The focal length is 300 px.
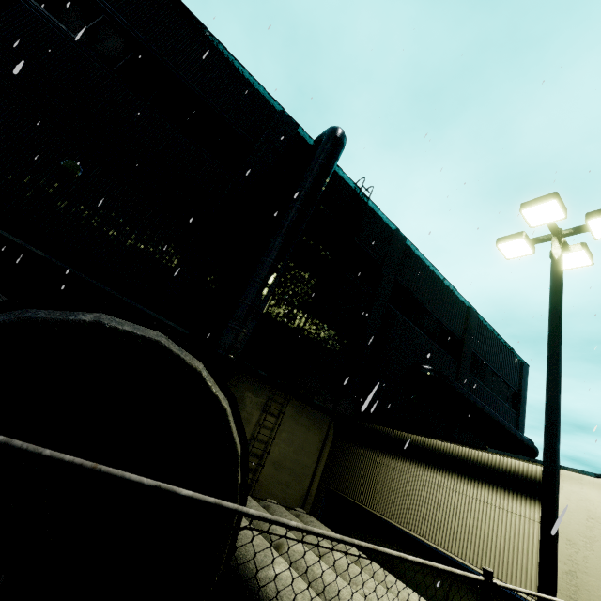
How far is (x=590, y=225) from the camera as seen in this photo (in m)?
6.60

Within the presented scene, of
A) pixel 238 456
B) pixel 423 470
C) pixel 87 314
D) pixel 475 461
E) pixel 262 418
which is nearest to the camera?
pixel 87 314

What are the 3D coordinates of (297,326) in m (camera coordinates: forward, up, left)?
(11.80, -1.01, 0.13)

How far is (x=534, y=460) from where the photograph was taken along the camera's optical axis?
6617mm

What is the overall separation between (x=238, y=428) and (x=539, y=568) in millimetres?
5700

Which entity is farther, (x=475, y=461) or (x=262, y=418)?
(x=262, y=418)

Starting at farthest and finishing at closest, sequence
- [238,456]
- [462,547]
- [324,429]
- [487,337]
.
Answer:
[487,337] → [324,429] → [462,547] → [238,456]

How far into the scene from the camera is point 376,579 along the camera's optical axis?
19.9ft

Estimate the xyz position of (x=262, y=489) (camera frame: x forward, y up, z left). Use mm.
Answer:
(10070, -6341, 1275)

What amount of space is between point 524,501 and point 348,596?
4739mm

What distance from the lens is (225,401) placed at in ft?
6.21

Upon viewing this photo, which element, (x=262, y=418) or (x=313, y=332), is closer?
(x=262, y=418)

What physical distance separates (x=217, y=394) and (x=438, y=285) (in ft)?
60.5

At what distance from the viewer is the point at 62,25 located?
28.5 feet

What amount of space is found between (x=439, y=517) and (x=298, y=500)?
16.5 feet

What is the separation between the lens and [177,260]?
31.4ft

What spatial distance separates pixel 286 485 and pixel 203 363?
10.6 meters

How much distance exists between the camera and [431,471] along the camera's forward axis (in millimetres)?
8359

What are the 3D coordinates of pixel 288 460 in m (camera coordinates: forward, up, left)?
(10.77, -5.74, 0.42)

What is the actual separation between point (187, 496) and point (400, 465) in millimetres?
9393

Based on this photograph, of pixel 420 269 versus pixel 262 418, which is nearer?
pixel 262 418

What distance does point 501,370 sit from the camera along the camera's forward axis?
21031 millimetres

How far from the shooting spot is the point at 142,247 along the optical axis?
29.7 ft
